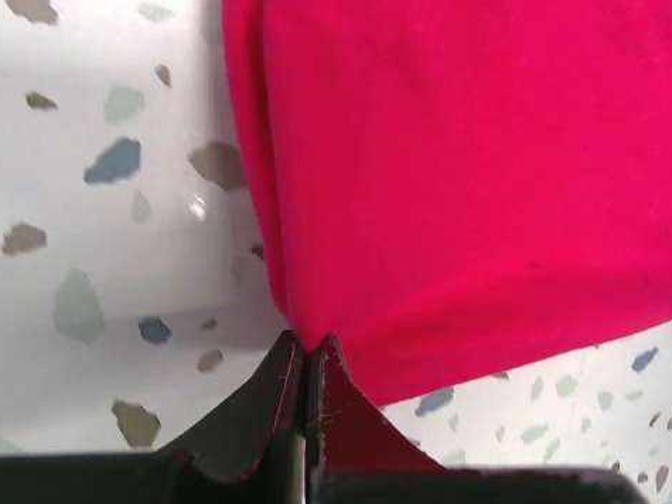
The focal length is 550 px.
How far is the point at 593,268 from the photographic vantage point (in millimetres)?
210

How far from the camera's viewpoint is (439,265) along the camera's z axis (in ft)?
0.586

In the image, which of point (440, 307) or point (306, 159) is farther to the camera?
point (440, 307)

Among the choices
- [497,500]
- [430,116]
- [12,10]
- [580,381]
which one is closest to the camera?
[497,500]

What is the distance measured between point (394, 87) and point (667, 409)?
26.8 centimetres

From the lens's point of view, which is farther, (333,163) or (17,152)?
(333,163)

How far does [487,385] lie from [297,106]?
0.149 m

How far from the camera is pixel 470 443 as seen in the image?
240 millimetres

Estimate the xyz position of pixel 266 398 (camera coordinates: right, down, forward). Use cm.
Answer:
(-1.2, 2.6, 9.7)

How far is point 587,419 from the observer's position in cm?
27.6

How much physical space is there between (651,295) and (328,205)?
15.6 centimetres

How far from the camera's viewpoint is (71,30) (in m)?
0.128

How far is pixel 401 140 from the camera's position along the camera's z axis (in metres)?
0.164

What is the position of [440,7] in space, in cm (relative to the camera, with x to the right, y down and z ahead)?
(3.0, -7.0, 15.8)

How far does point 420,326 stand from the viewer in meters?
0.179

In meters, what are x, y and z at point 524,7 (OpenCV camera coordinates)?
(0.058, -0.076, 0.169)

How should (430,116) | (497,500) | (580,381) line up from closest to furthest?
(497,500) < (430,116) < (580,381)

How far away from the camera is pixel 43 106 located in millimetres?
130

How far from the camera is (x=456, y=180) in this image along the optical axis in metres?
0.175

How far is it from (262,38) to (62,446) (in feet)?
0.414

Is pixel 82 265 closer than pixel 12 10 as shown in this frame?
No

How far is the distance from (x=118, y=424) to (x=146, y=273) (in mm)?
48

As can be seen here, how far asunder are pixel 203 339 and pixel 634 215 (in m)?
0.168
